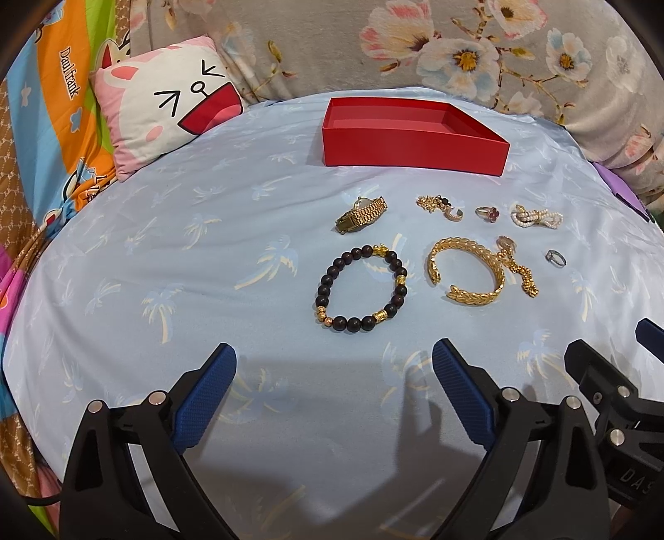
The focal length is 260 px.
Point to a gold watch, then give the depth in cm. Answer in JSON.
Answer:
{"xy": [362, 214], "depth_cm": 20.1}

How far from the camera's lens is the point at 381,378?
123mm

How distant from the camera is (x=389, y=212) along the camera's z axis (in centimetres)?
22.0

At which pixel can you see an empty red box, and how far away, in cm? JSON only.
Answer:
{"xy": [415, 137], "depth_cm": 25.6}

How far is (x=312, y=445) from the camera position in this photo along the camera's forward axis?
0.100 meters

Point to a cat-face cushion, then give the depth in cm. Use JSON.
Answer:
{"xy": [166, 112], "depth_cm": 38.4}

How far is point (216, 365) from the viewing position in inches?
3.72

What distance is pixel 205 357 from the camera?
13.3 centimetres

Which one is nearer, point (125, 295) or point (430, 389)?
point (430, 389)

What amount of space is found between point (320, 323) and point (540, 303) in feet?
0.530

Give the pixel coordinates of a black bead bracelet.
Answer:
[360,289]

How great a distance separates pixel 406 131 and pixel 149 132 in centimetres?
50.1

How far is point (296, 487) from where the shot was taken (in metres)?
0.085

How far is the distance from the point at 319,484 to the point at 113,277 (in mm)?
247

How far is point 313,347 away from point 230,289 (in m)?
0.073

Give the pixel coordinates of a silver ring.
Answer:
(555, 258)

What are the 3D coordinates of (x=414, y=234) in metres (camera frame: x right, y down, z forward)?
(0.067, -0.028, 0.198)

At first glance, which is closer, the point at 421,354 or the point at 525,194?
the point at 421,354

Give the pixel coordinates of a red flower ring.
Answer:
(489, 214)

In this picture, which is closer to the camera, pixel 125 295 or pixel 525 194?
pixel 125 295

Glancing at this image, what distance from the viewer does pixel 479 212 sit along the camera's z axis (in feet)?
0.705

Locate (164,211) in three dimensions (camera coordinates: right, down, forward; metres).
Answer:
(-0.202, -0.070, 0.253)

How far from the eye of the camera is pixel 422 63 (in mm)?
449
